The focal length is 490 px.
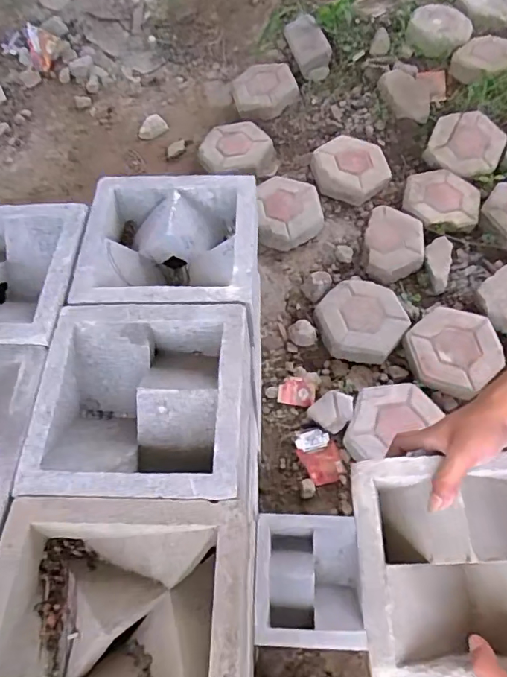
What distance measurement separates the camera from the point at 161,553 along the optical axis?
1.383ft

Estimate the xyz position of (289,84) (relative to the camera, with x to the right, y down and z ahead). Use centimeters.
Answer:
(11.2, -79.3, 154.3)

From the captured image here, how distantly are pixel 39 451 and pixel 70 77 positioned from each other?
1563mm

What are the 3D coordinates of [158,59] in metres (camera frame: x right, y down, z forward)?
(-0.312, -0.920, 1.632)

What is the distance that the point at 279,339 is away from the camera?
3.845 ft

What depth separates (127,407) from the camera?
527mm

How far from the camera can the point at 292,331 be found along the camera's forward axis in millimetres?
1166

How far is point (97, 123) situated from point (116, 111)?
7.5 centimetres

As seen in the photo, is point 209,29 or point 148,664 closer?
point 148,664

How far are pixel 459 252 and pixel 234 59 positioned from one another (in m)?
0.989

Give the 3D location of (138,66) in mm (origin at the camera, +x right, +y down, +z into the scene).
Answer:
(-380, -901, 1639)

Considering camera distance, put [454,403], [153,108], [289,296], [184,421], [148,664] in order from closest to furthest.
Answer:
1. [148,664]
2. [184,421]
3. [454,403]
4. [289,296]
5. [153,108]

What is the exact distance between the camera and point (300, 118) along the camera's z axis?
1.504 m

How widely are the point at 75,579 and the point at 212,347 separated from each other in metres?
0.256

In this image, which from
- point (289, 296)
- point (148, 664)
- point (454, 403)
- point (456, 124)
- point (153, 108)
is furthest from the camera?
point (153, 108)

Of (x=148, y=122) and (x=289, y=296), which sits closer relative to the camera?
(x=289, y=296)

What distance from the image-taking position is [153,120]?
1.491 metres

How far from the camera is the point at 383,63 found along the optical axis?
5.117 ft

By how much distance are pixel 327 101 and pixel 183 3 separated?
2.047ft

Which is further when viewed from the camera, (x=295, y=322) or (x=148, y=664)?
(x=295, y=322)

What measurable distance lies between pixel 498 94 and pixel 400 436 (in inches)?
52.18

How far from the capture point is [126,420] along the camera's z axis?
51.9 cm

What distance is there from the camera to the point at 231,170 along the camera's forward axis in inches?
55.82
